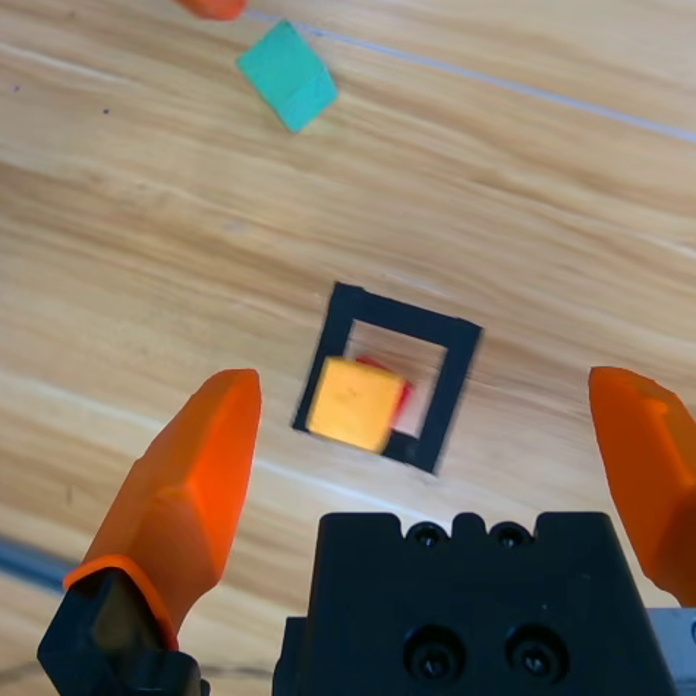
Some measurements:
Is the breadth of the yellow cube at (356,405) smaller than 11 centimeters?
yes
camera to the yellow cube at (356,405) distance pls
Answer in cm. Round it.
30
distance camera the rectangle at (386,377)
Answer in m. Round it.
0.30
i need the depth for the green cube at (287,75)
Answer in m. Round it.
0.34
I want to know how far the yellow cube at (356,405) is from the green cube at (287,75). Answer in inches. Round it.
8
